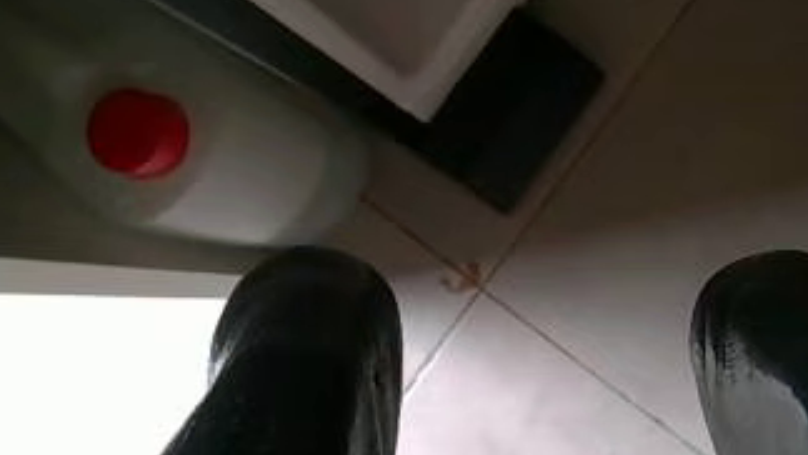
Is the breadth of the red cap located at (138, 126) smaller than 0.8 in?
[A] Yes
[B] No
B
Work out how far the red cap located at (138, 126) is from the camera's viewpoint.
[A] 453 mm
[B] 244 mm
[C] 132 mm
A
